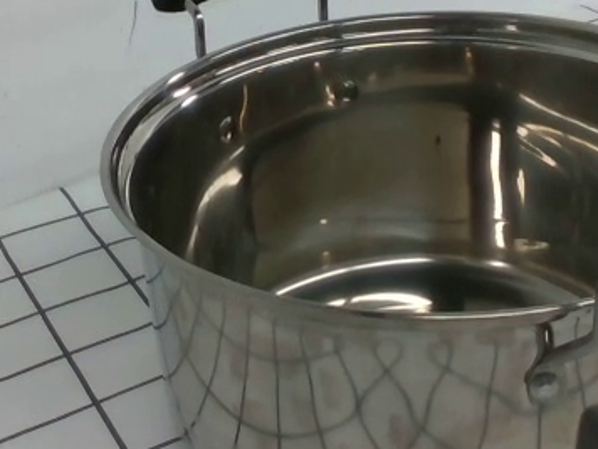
Prompt: I'd like the distance from the camera to the spot at (73, 61).
(1) 12.7 inches
(2) 23.5 inches
Response: (2) 23.5 inches

Prompt: What's the depth to the spot at (372, 163)?
(1) 37.4 inches
(2) 18.9 inches
Response: (2) 18.9 inches

Prompt: Please tell me the depth of the spot at (44, 268) as seen from the camera.
(1) 21.9 inches
(2) 12.7 inches
Response: (1) 21.9 inches

Prompt: Tell me if the spot at (330, 318) is nearer to the camera than 18 inches.
(1) No
(2) Yes
Response: (2) Yes

Prompt: Quick one: the spot at (160, 195) nearer the lens than the spot at (83, 71)?
(1) Yes
(2) No
Response: (1) Yes

Prompt: What's the distance from my viewpoint to the spot at (393, 355)?
(1) 24.8 inches
(2) 11.3 inches
Response: (2) 11.3 inches

